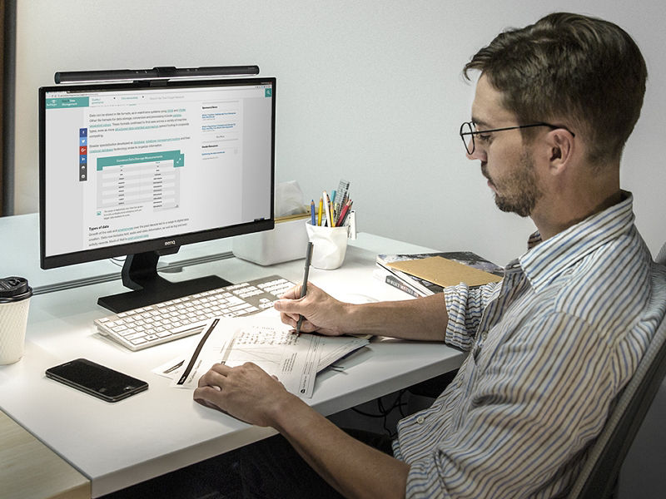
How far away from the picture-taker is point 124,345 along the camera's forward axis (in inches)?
57.5

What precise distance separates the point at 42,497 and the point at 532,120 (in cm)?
81

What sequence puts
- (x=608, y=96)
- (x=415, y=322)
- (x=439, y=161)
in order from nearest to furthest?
(x=608, y=96)
(x=415, y=322)
(x=439, y=161)

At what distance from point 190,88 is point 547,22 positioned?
0.77 metres

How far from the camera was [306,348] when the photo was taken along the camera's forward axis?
150 centimetres

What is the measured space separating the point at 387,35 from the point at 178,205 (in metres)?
1.05

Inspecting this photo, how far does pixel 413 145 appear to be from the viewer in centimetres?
247

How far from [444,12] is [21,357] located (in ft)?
4.94

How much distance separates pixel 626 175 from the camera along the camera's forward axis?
200cm

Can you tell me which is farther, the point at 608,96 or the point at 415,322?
the point at 415,322

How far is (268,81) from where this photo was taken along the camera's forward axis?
186 centimetres

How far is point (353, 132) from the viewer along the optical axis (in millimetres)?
2662

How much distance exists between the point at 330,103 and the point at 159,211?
1.14m

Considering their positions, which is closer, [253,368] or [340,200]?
[253,368]

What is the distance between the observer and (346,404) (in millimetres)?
1334

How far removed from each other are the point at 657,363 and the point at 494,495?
26 cm

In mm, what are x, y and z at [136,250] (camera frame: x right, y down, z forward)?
(-399, 3, 1680)

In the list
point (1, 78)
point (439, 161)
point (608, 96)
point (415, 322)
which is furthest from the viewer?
point (1, 78)

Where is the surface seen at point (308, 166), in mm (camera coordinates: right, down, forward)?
(-85, -284, 2856)

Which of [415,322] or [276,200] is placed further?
[276,200]

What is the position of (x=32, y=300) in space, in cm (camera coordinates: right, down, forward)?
(-62, 11, 171)

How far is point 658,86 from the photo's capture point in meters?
1.92

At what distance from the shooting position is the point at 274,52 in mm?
2868
